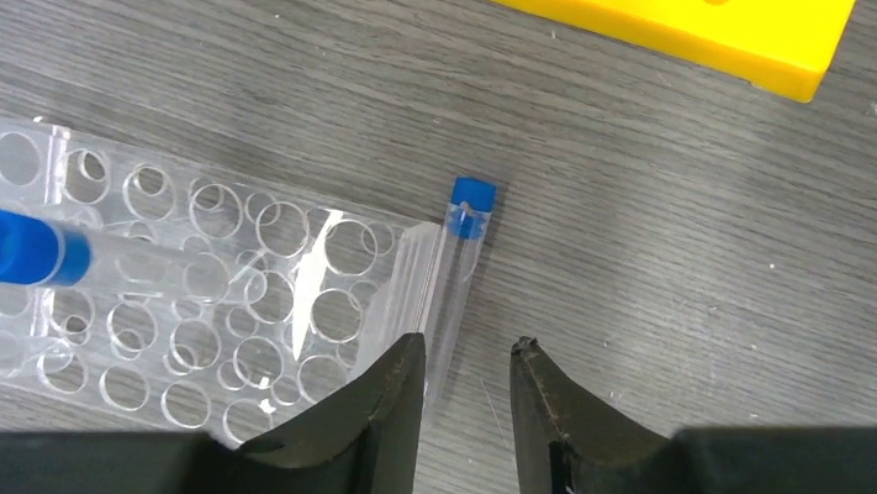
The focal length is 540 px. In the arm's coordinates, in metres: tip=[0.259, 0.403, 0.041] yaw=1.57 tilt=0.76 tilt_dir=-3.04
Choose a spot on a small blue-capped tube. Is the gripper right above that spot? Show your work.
Small blue-capped tube: at (17, 248)
Going straight down, the gripper lands at: (472, 329)
Offset right in the picture ≈ -0.069 m
Offset up in the picture ≈ 0.031 m
Picture right, in the arm's axes = (cos(yaw), sin(yaw)) = (cos(1.57), sin(1.57)) = (0.001, 1.000)
Picture up, in the arm's axes = (-sin(yaw), cos(yaw)) = (-1.000, 0.001)
Move = offset right × picture right + offset up × picture up = -0.069 × (0.001, 1.000) + 0.031 × (-1.000, 0.001) = (-0.031, -0.069) m
New position = tip + move = (0.259, 0.403) + (-0.031, -0.069) = (0.228, 0.334) m
Distance to move = √((-0.031)² + (-0.069)²) = 0.076 m
Lined up (within 0.02 m)? 0.076 ≥ 0.02, so no
